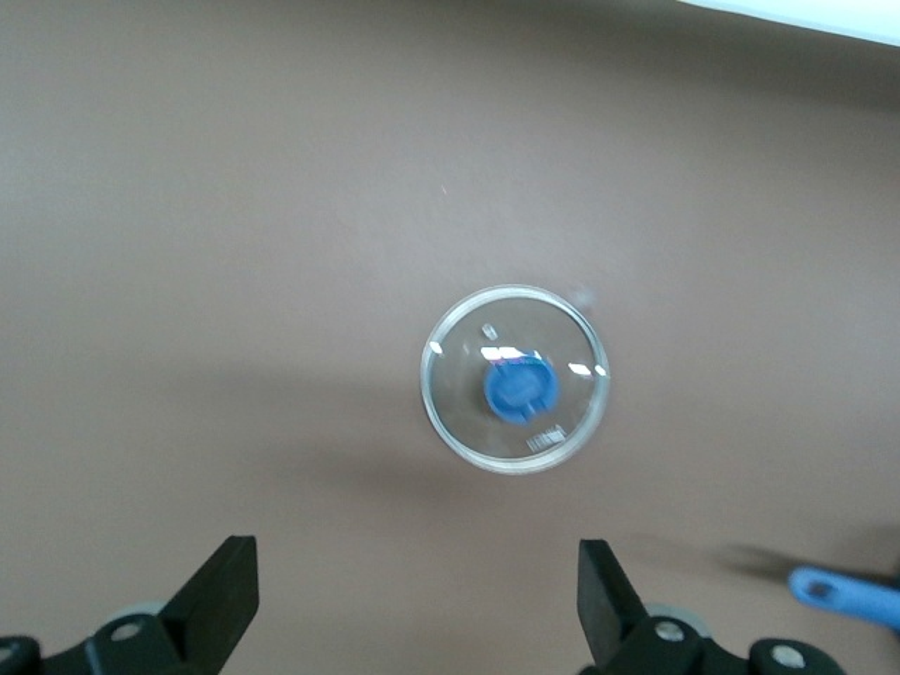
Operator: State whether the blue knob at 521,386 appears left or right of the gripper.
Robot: right
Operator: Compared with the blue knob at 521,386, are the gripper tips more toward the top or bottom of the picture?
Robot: bottom
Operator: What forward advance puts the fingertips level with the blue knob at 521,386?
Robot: 295 millimeters
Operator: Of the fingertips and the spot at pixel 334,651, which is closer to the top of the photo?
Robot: the fingertips
